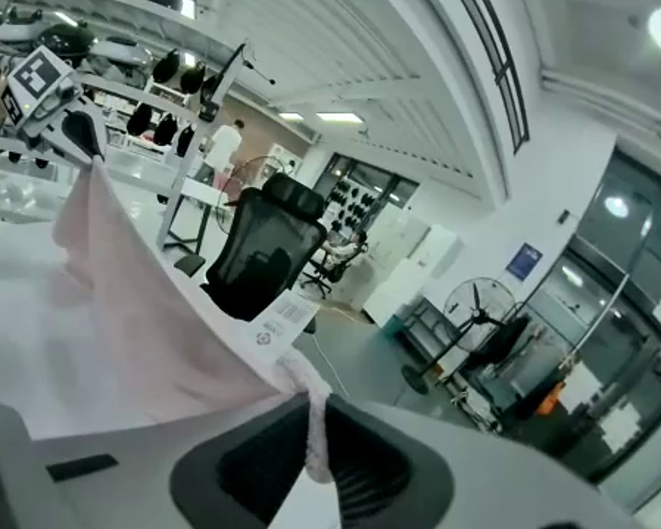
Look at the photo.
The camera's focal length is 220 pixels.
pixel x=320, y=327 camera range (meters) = 2.28
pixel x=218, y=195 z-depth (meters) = 2.34
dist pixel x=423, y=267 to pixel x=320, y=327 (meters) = 1.61
